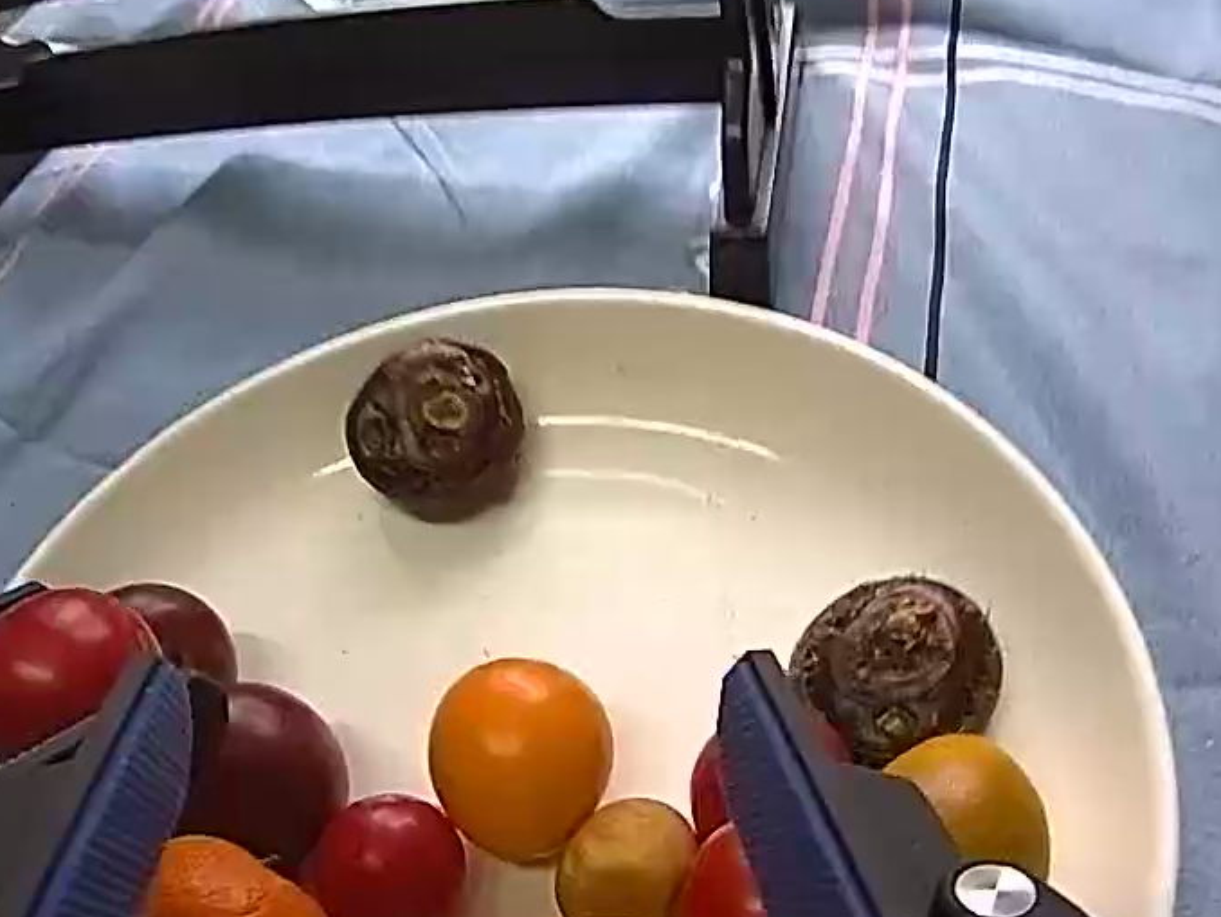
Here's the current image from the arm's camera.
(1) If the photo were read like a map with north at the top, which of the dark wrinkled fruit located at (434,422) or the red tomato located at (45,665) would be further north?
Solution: the dark wrinkled fruit
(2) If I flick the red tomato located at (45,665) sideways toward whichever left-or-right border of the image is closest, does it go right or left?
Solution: left
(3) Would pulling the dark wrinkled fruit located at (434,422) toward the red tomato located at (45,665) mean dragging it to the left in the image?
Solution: yes
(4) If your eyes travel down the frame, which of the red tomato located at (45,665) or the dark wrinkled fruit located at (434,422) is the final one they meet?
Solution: the red tomato
